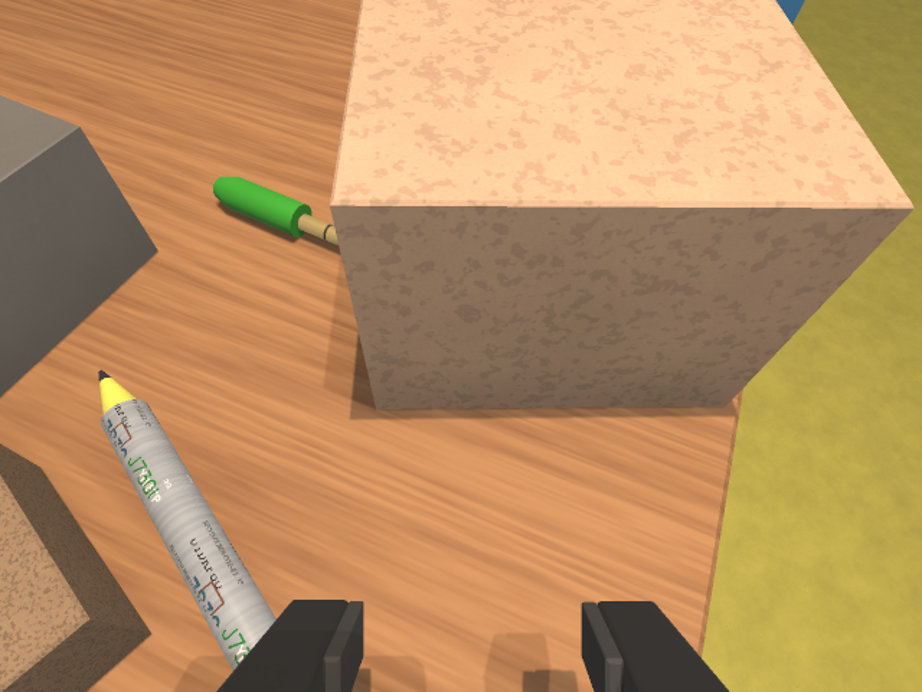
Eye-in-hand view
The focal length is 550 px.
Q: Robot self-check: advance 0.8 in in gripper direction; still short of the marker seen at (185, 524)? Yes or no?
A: Yes
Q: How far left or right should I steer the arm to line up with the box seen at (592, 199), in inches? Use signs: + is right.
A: +0.9
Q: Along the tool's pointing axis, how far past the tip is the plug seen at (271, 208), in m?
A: 0.116
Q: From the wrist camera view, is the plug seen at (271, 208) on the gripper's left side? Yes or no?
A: Yes
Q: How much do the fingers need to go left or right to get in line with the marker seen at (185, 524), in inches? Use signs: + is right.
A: -2.9
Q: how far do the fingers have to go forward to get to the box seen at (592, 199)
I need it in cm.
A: 1.6
